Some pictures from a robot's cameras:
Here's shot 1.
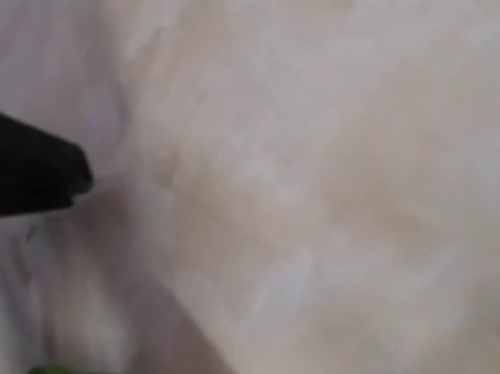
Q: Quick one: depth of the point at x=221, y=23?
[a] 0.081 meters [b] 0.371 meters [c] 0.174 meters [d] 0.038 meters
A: [c]
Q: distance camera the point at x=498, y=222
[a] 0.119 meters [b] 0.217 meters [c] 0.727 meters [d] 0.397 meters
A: [a]
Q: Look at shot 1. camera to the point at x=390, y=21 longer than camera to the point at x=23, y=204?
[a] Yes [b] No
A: [b]
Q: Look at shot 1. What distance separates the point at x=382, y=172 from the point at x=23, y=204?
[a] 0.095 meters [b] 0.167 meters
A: [a]
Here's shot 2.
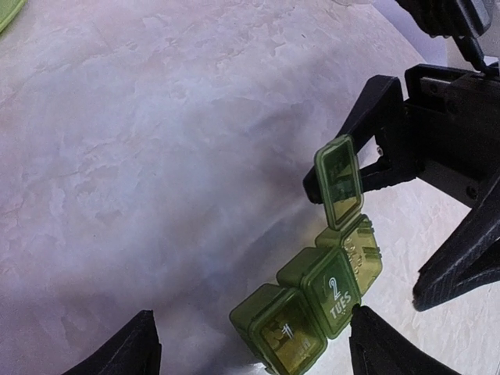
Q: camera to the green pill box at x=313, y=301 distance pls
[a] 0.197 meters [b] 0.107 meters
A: [b]
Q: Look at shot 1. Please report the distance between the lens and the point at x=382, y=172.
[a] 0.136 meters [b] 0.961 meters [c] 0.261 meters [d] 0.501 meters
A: [a]
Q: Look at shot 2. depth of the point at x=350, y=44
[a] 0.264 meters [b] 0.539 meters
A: [a]
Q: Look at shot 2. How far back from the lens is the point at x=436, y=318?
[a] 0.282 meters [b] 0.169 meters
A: [b]
